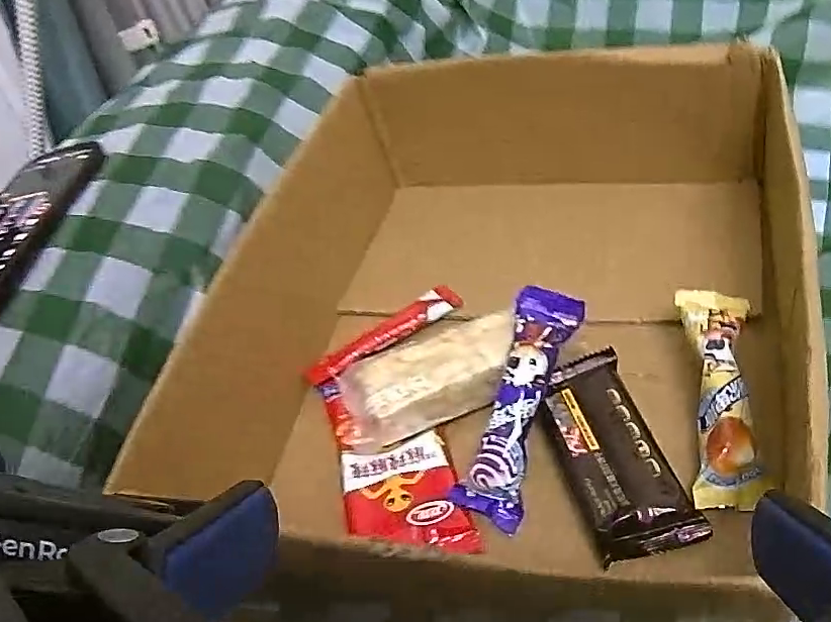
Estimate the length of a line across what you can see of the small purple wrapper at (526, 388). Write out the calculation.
Physical size ≈ 11.5 cm
Endpoints: (483, 514), (559, 293)
Apparent size = √((559 − 483)² + (514 − 293)²) = 234 px
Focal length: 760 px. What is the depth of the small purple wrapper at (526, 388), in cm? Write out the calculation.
Depth = focal length × physical size / apparent size = 760 × 11.5 / 234 = 37.4 cm
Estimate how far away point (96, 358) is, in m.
0.342
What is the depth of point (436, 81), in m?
0.485
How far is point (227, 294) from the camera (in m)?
0.365
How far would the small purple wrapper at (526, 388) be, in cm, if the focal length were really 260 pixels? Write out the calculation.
Depth = focal length × physical size / apparent size = 260 × 11.5 / 234 = 12.8 cm
